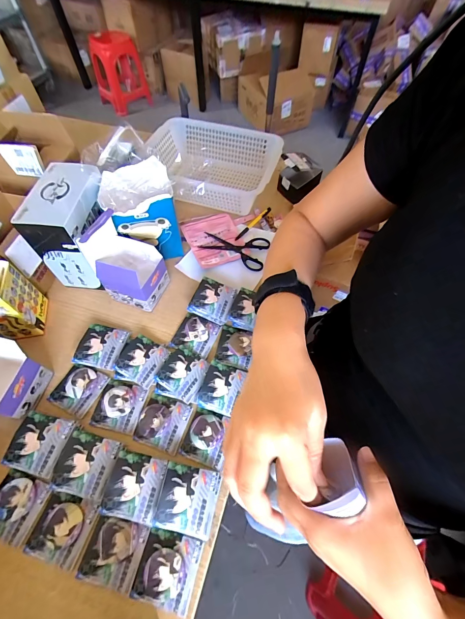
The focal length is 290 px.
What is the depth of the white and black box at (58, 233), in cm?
61.3
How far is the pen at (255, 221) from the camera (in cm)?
73.8
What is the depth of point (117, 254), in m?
0.529
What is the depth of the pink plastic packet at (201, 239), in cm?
71.6
